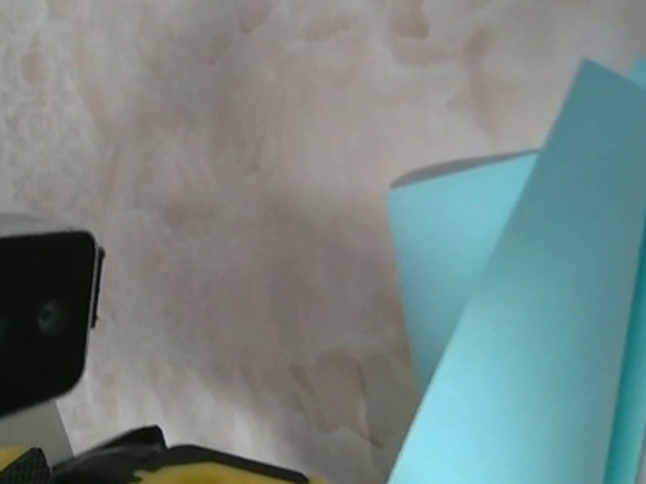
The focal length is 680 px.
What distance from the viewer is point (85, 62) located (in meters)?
0.349

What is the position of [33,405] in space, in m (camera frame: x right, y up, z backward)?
(-0.069, -0.039, -0.167)

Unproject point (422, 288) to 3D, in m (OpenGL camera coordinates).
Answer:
(0.024, -0.011, -0.164)

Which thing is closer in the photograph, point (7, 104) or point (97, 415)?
point (97, 415)

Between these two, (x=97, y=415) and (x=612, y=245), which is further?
(x=97, y=415)

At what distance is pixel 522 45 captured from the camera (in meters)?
0.131

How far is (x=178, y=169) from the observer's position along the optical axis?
0.274m

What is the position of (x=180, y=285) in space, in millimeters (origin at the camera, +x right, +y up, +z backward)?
(-59, -18, -288)

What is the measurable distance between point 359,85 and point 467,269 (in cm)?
5.7

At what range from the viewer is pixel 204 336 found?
0.276 meters

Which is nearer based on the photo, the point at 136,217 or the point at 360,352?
the point at 360,352

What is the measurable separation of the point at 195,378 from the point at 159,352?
0.039m

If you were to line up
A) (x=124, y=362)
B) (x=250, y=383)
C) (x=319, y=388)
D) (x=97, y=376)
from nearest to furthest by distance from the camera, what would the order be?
(x=319, y=388), (x=250, y=383), (x=124, y=362), (x=97, y=376)

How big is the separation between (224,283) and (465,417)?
0.156 meters

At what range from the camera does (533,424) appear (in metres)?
0.107

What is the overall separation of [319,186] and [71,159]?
0.797 ft

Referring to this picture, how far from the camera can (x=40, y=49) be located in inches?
16.29

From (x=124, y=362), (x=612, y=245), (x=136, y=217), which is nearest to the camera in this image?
(x=612, y=245)

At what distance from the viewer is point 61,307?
16.9 cm

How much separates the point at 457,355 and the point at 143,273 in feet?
0.776

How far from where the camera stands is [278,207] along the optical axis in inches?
8.46

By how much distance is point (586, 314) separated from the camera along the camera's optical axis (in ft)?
0.343

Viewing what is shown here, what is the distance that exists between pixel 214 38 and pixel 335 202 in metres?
0.084
